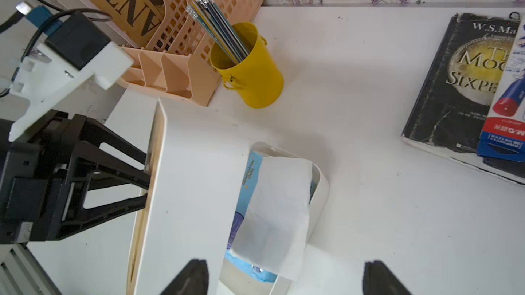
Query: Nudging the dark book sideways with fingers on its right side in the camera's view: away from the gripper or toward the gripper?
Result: toward the gripper
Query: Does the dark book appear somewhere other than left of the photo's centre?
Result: yes
